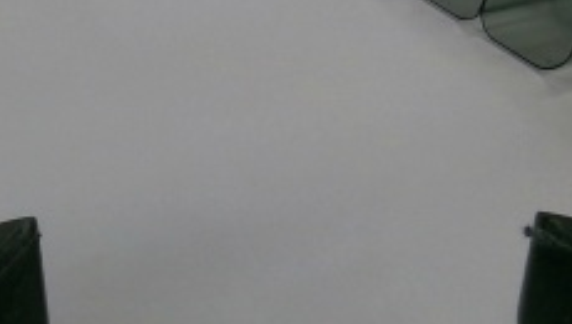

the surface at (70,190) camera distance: 20.2 cm
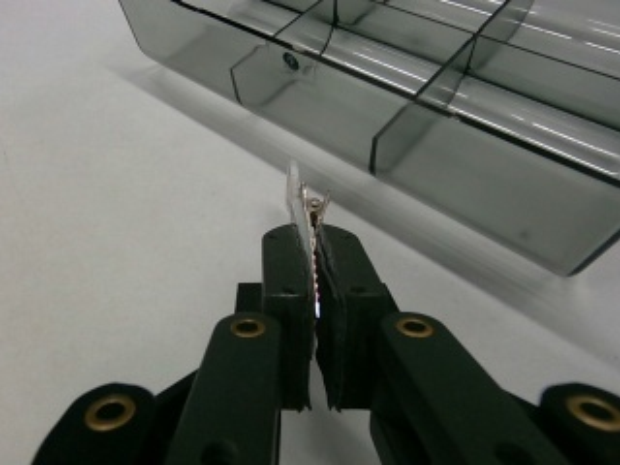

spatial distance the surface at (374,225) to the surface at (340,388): 6.9 cm
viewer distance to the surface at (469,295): 12.3 cm
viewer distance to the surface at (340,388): 7.7 cm
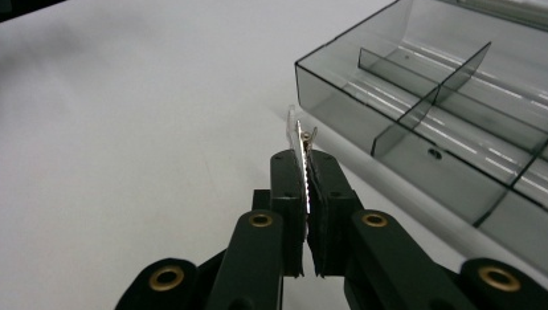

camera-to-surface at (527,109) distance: 18.0 cm
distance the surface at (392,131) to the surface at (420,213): 4.7 cm
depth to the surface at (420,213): 14.8 cm
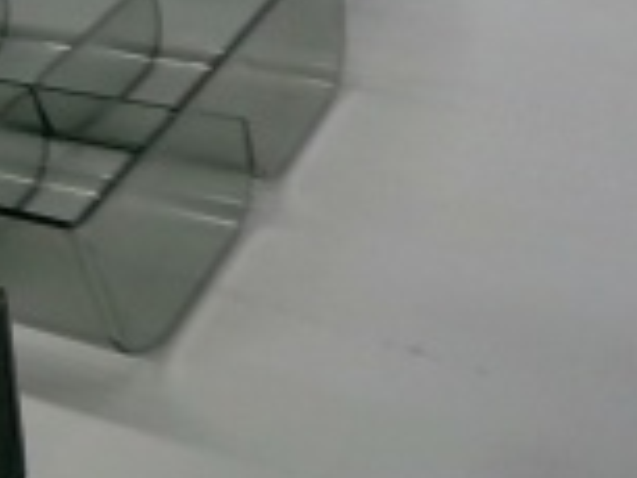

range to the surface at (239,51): 19.7 cm
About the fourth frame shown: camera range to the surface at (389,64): 27.0 cm
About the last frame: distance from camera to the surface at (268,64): 21.3 cm
